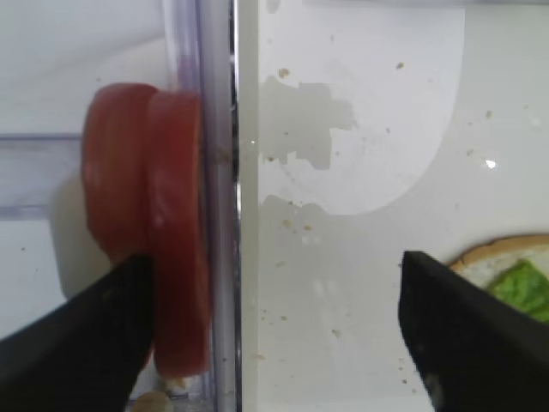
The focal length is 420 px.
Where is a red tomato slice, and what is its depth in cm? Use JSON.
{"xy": [172, 143], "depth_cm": 10.6}
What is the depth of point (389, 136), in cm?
17.1
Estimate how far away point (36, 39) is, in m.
0.148
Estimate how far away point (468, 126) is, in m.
0.173
